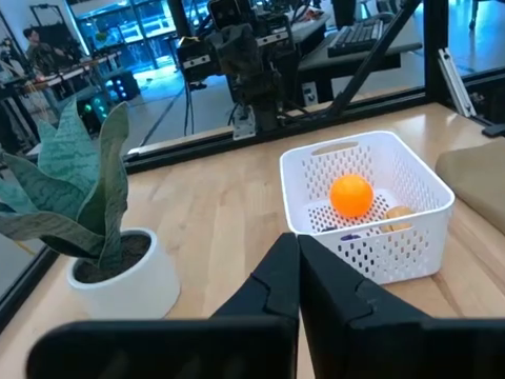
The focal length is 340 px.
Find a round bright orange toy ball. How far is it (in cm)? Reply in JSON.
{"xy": [351, 193], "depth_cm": 41.2}
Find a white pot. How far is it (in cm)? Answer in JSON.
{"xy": [136, 295], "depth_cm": 34.1}
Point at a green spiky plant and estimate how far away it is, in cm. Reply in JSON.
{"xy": [87, 211], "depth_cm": 30.7}
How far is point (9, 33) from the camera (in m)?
3.458
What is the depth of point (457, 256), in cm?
34.4
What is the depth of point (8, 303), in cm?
43.1
